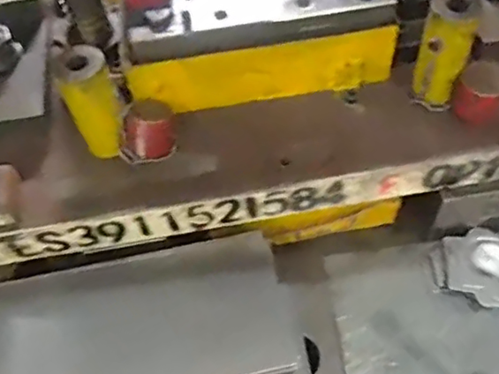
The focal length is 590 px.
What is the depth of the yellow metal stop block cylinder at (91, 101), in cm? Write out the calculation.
Edge pixels: (71, 46), (110, 158)
True size ≈ 9.7 cm
Apparent size = √((110 - 71)² + (158 - 46)²) = 119 px
Distance = focal length × true size / apparent size = 590 × 9.7 / 119 = 48.1 cm
